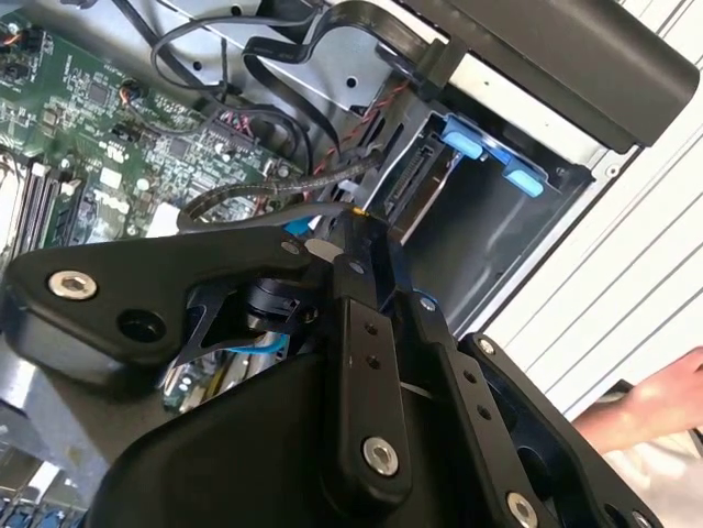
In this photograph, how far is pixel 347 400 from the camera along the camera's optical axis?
7.3 centimetres

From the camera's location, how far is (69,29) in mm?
279

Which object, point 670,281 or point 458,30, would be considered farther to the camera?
point 670,281

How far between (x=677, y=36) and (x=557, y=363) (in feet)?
0.929

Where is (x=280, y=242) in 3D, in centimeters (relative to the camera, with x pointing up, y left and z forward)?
(0.5, 1.8, 11.2)

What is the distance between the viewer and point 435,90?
12.2 centimetres

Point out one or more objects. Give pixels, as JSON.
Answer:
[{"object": "black disk wire", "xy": [256, 189]}]

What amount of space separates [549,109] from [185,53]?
0.239 m

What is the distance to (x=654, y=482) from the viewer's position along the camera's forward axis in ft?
2.106

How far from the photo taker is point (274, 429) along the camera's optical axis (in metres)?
0.071

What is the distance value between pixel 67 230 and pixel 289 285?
11.64 inches

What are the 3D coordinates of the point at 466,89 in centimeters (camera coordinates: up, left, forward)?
(6.0, -4.0, 15.0)

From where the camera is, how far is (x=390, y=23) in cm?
11.8

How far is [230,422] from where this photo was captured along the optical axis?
0.068 m

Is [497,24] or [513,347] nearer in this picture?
[497,24]

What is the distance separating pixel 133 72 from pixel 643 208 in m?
0.393

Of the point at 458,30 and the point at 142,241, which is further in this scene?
the point at 458,30

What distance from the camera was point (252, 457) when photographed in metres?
0.065
